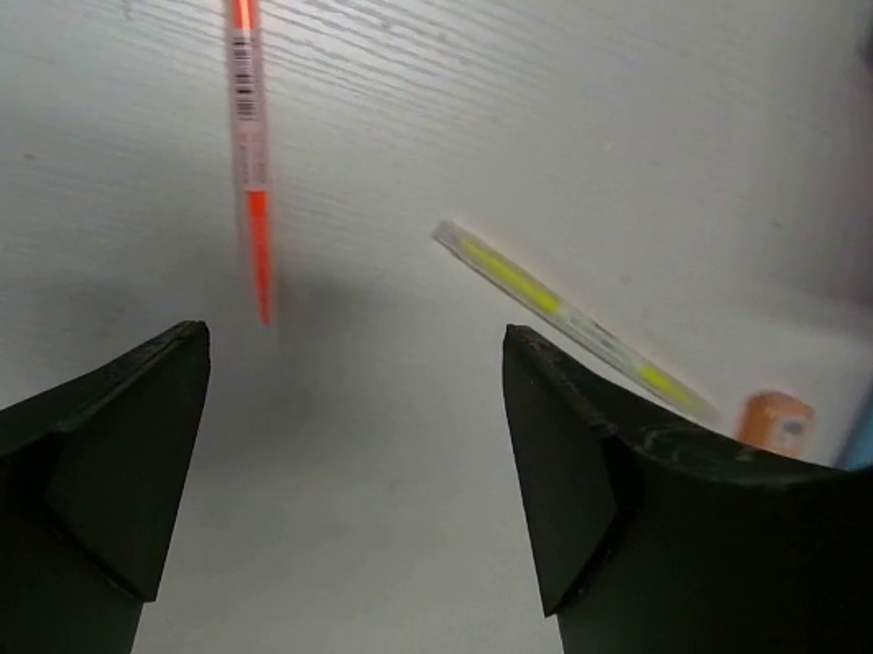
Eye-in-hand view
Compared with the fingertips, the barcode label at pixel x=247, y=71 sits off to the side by 0.035 meters to the left.
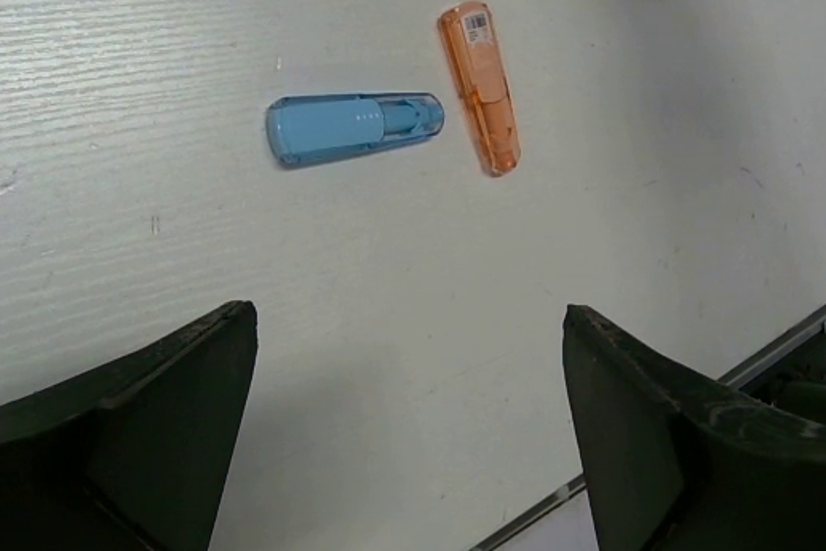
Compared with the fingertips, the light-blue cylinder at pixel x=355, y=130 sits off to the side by 0.027 meters to the left.
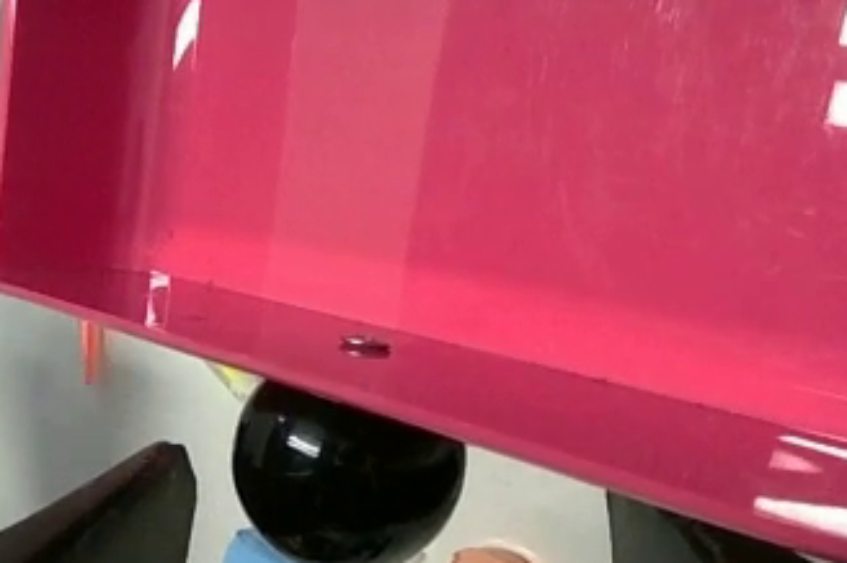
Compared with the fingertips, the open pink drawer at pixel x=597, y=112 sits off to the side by 0.026 meters to the right.
